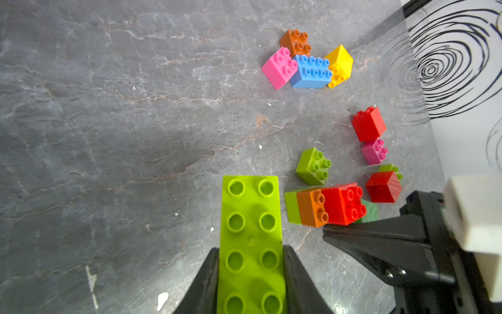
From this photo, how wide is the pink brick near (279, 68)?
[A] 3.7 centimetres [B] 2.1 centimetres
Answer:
[A]
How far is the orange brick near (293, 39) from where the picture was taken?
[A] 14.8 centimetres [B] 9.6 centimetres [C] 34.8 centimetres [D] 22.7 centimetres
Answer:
[D]
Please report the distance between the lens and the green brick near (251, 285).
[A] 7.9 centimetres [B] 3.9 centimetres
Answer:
[A]
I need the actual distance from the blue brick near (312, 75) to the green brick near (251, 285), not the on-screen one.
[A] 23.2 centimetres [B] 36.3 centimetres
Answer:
[A]
